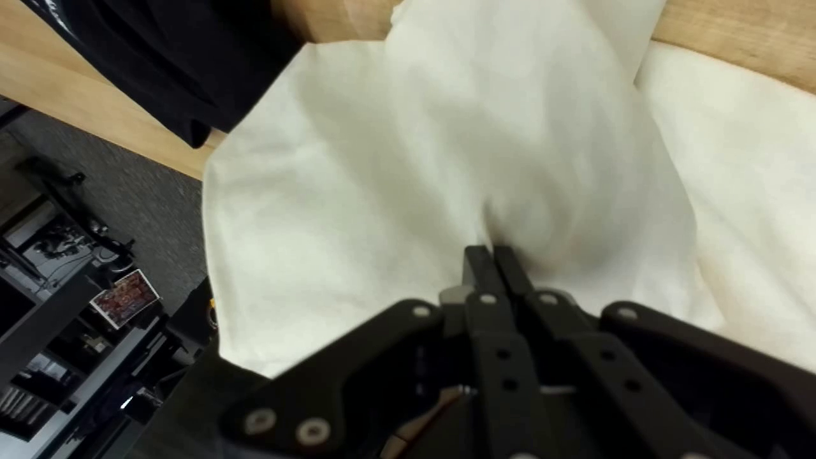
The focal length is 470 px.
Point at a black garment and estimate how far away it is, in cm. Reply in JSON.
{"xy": [194, 55], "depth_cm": 25.7}
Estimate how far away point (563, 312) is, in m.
0.12
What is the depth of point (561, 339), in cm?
10.4
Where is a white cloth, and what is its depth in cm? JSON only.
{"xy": [449, 138], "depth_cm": 18.3}
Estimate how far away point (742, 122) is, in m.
0.18
